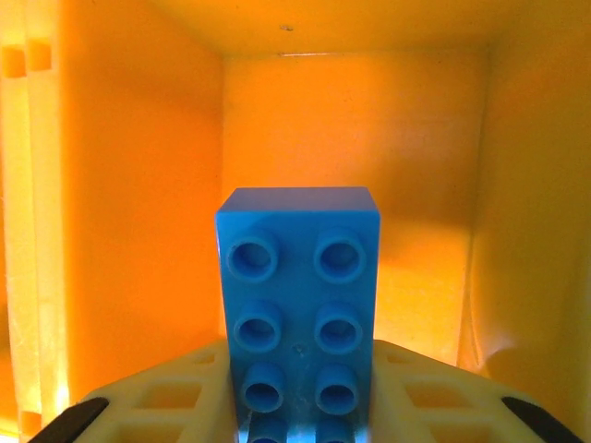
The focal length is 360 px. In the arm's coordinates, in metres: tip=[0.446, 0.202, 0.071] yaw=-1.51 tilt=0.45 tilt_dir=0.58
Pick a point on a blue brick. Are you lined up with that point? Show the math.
Blue brick: pixel (300, 295)
Spot straight below the gripper: (302, 359)
Error right in the image: about 0.004 m
Error up in the image: about 0.022 m
Image right, in the arm's axes = (cos(yaw), sin(yaw)) = (cos(-1.51), sin(-1.51)) = (0.061, -0.998)
Image up, in the arm's axes = (-sin(yaw), cos(yaw)) = (0.998, 0.061)
Move = error right * image right + error up * image up = 0.004 * (0.061, -0.998) + 0.022 * (0.998, 0.061) = (0.022, -0.003) m
Target = tip + move = (0.446, 0.202) + (0.022, -0.003) = (0.468, 0.199) m
Distance to move = sqrt(0.022^2 + (-0.003)^2) = 0.022 m
Lined up (within 0.02 m)? 0.022 >= 0.02, so no
